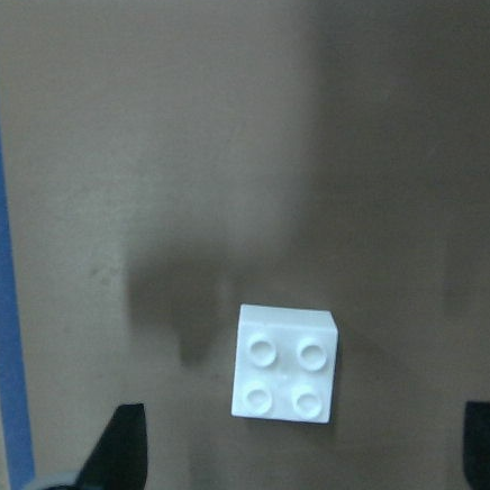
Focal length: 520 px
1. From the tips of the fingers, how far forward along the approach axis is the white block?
Roughly 0.3 inches
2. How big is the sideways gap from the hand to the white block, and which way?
0.3 inches to the left
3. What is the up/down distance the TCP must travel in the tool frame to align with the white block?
0.4 inches up
